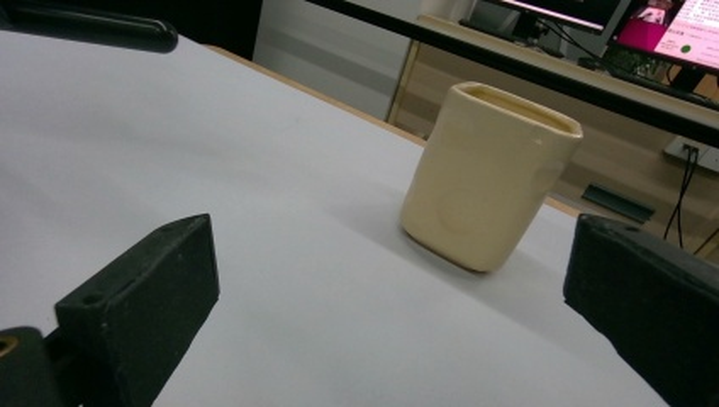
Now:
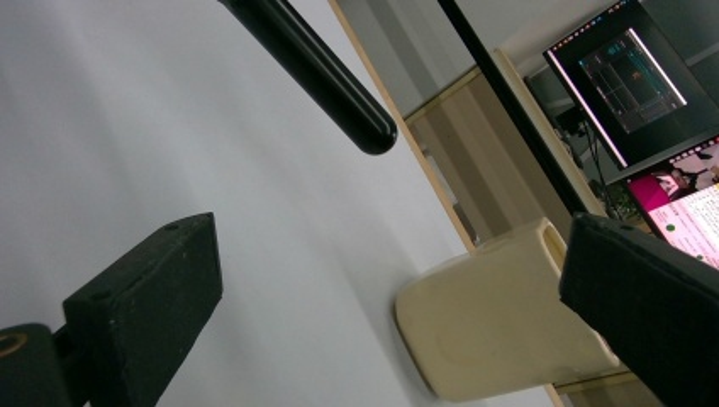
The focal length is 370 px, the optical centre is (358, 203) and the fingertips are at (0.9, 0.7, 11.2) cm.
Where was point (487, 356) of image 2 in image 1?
[485, 208]
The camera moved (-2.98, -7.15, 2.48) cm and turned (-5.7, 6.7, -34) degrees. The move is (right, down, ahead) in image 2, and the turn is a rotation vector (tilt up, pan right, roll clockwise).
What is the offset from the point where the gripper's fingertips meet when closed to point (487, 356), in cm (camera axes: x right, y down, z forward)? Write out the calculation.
In image 1: (485, 208)
Lens distortion: small
With the camera's turn undone = (485, 208) rotated by (5.7, -6.7, 34) degrees = (427, 229)
Disparity in y = 229 - 356 = -127 px
Pixels from centre = 229 - 203 = 26 px
Depth = (focal length × move down - pixels from centre × move ahead) / disparity = (370 × (-7.15) - 26 × 2.48) / (-127) = (-2645.5 - 64.48) / (-127) = -2709.98 / (-127) = 21.3 cm
Right of the camera = (x - centre x) × depth / focal length = (487 - 358) × 21.3 / 370 = 7.4 cm
Down from the camera = (y - centre y) × depth / focal length = (356 - 203) × 21.3 / 370 = 8.8 cm
From the fingertips = (right, down, depth) - fingertips = (7.4, 8.8, 21.3) - (0.9, 0.7, 11.2) = (6.5, 8.1, 10.1) cm
Is that point where the fingertips would close? no
